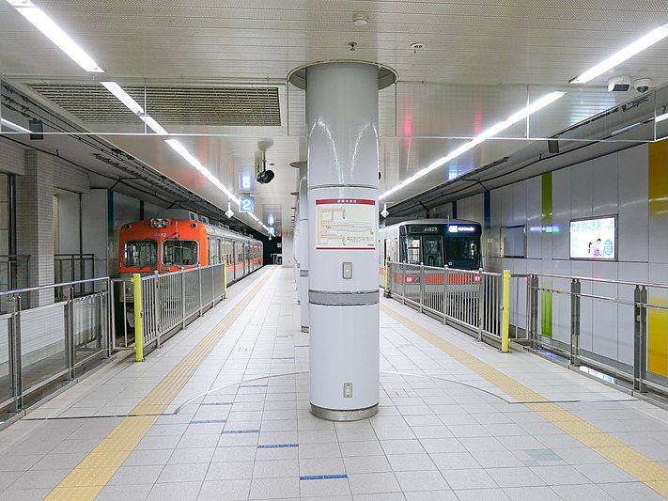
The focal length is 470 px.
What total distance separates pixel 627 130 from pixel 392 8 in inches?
214

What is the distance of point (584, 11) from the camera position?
349cm

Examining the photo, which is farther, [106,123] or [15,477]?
[106,123]

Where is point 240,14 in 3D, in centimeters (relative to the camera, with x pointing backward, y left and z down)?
(-348, 70, -174)

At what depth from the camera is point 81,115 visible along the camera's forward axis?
5.90m

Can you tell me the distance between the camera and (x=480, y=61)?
451 cm

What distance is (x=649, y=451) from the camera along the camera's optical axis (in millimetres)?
3530

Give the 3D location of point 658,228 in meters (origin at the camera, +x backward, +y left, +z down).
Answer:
(-8.23, -5.63, -0.37)

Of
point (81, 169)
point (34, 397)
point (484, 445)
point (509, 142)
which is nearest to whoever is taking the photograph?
point (484, 445)

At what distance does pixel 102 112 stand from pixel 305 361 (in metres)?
4.06

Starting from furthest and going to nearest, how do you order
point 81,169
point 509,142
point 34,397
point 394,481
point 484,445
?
point 81,169 > point 509,142 > point 34,397 > point 484,445 > point 394,481

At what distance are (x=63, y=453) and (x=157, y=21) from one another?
3.33m

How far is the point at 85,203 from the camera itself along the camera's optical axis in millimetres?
13948

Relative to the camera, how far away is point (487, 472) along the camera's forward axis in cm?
322

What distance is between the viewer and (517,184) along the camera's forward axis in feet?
45.5

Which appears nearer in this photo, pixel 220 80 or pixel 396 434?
pixel 396 434

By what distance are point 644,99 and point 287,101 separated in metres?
4.57

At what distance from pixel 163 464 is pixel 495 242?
13.9 m

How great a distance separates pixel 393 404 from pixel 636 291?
111 inches

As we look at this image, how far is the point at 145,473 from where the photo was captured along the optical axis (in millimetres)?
3206

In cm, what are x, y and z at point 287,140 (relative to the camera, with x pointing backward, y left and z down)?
(-773, 77, -180)

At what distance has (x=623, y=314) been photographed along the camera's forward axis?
8592 millimetres
